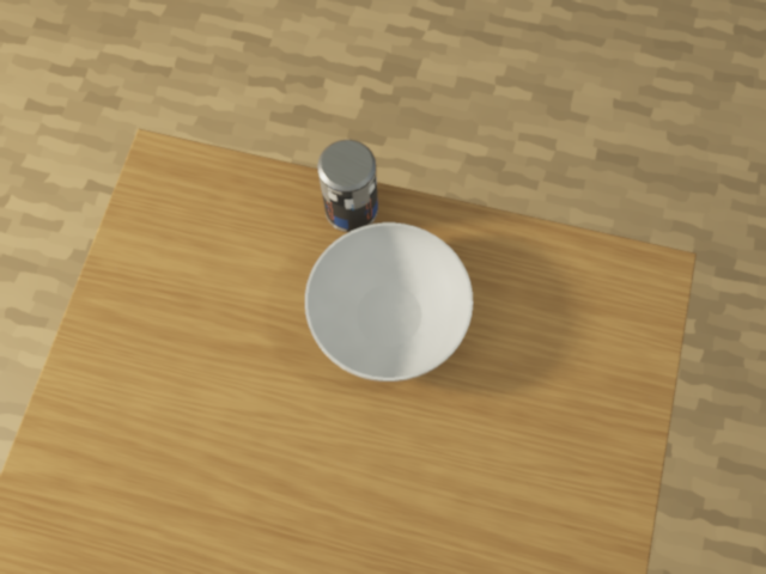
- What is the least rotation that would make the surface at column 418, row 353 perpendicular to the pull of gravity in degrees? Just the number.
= 30
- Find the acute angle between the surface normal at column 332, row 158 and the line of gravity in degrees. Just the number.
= 0
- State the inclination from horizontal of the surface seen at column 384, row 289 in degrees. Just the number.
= 2
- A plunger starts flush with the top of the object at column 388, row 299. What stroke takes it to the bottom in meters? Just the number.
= 0.054
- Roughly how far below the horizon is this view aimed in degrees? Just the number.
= 69
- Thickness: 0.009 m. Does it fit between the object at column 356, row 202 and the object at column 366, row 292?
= Yes.
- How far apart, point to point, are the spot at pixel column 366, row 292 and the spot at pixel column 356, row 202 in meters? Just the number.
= 0.115
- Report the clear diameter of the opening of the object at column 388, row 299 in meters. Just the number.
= 0.186
